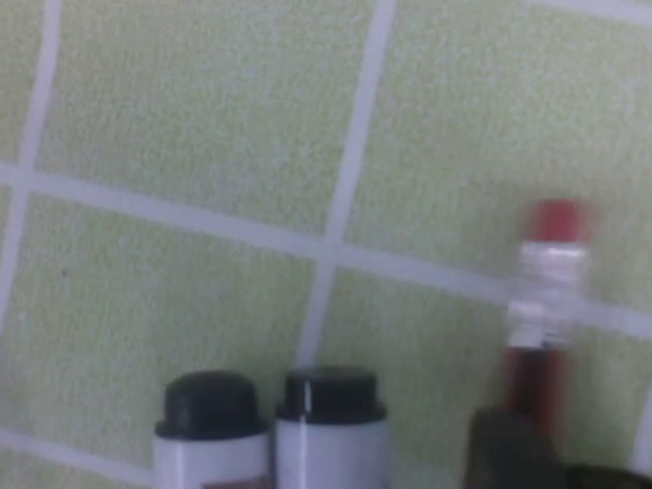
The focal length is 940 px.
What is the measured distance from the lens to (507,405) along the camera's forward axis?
0.14m

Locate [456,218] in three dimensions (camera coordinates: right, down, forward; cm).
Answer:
(1.9, -0.4, 13.9)

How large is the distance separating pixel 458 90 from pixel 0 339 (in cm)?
8.0

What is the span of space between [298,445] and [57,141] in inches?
2.36

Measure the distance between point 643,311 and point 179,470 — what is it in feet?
0.23

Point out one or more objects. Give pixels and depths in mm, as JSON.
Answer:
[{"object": "reddish pencil", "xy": [543, 320], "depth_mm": 136}]

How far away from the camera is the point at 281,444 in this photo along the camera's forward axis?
5.19 inches

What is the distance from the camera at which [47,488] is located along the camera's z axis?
5.73 inches

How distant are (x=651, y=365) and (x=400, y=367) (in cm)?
3.4

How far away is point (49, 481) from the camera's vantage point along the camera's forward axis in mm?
145

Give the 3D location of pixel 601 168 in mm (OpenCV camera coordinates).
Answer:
(38, -10, 137)

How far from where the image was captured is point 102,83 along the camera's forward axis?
144mm

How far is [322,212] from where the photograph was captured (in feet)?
0.46

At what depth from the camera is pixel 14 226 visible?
146 millimetres

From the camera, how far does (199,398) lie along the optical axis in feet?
0.43
